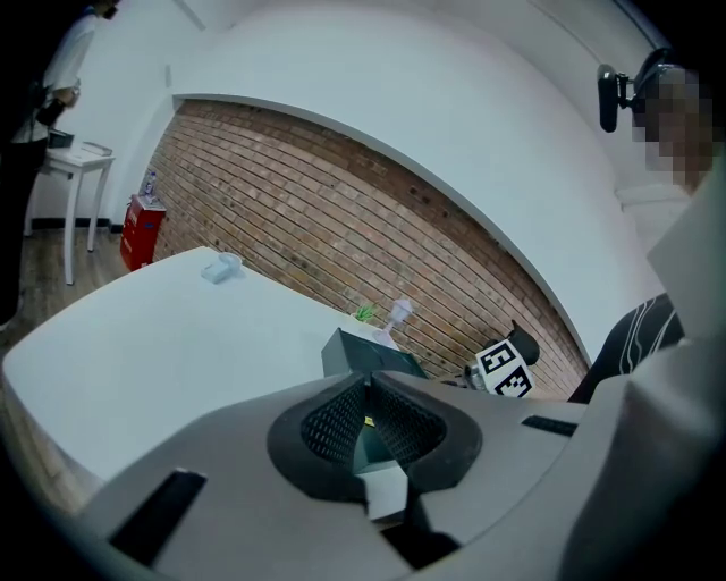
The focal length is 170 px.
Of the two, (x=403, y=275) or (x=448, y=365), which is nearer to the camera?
(x=403, y=275)

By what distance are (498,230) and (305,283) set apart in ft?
3.067

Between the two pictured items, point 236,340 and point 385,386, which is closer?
point 385,386

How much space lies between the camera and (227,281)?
1.226 feet

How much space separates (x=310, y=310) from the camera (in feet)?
1.708

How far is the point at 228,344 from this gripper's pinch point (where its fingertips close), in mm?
276

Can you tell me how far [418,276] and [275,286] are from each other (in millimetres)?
611

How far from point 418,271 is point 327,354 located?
59.8cm

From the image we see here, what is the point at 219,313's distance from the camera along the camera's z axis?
0.280 metres

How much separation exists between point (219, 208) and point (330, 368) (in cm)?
107.2

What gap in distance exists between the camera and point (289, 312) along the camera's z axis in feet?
1.452

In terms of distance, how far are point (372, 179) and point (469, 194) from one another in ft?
1.409

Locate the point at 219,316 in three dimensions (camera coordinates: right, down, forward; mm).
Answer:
(-283, 51, 275)

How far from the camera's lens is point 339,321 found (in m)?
0.566

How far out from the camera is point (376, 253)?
0.778 metres

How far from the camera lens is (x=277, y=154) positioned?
690 millimetres

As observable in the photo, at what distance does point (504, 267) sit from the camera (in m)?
0.763

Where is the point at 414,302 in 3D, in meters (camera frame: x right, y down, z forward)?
(0.245, 0.061, 0.814)

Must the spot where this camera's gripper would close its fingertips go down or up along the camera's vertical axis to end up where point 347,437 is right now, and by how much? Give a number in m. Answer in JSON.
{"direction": "down", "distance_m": 0.033}

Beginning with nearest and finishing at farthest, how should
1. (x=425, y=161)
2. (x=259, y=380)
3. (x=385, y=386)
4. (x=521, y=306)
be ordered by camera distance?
(x=385, y=386) < (x=259, y=380) < (x=425, y=161) < (x=521, y=306)

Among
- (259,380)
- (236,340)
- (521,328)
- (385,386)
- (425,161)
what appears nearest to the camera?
(385,386)

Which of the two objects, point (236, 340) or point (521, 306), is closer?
point (236, 340)

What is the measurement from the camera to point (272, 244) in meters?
0.784

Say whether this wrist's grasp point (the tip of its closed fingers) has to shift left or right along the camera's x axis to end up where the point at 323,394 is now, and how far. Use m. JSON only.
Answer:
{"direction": "left", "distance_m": 0.028}

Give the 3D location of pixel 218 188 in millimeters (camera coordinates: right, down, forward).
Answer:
(-842, -584, 723)

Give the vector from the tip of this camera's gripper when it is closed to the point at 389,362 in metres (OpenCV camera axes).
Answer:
(0.050, 0.114, 0.263)

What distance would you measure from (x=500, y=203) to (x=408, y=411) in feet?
2.925
